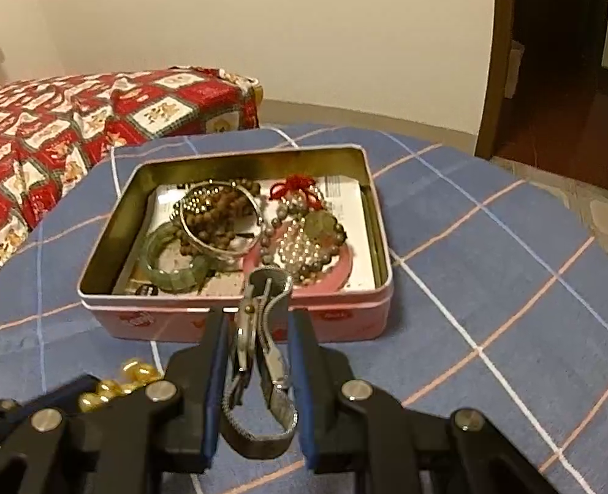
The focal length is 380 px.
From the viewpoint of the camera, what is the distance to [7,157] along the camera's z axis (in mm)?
442

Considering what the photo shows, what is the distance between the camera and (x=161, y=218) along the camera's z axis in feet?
1.045

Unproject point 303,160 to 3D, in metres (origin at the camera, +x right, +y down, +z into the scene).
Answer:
(0.000, -0.073, 0.314)

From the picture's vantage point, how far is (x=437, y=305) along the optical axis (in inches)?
9.57

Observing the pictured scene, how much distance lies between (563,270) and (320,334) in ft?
0.637

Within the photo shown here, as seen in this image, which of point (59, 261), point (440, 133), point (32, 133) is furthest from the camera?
point (440, 133)

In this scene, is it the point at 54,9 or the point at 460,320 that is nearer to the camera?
the point at 460,320

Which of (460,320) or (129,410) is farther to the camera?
(460,320)

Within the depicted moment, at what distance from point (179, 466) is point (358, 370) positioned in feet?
0.548

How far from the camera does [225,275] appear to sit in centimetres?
27.4

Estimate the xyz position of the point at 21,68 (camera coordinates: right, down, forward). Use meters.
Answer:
(-1.702, -1.095, 1.624)

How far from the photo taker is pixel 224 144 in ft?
1.281

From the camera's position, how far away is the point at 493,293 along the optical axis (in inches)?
9.50

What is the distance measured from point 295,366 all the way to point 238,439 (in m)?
0.026

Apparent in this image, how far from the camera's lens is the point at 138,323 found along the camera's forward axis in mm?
223

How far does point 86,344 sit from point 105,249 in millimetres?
73

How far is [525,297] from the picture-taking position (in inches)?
9.17

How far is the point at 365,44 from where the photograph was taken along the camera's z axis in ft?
4.004

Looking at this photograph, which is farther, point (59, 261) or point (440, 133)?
point (440, 133)

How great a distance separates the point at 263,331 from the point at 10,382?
9.27 inches

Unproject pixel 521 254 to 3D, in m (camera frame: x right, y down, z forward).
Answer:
(0.170, 0.008, 0.257)

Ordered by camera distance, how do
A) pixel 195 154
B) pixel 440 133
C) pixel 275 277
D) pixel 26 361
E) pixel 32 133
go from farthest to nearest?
pixel 440 133 > pixel 32 133 > pixel 195 154 > pixel 26 361 > pixel 275 277

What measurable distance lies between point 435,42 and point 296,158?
44.37 inches
